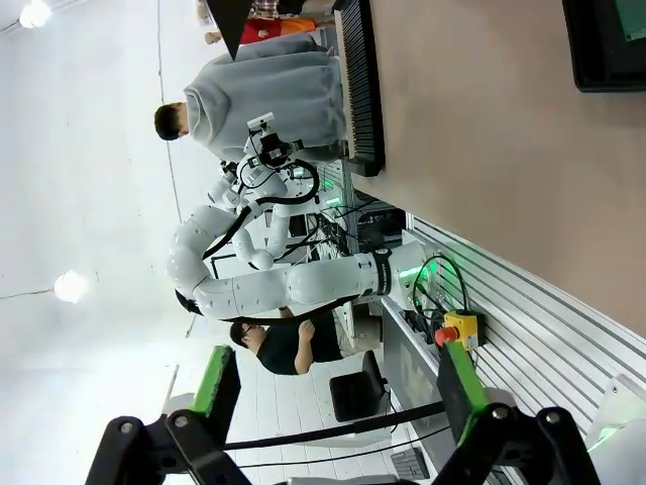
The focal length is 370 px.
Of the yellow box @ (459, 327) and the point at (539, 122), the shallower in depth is the point at (539, 122).
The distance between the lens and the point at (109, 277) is 4.99 meters.
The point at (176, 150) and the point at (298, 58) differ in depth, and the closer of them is the point at (298, 58).
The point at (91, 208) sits 4.53 meters from the camera.
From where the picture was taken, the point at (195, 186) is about 4.92 meters away.
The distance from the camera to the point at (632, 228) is 0.21 meters.
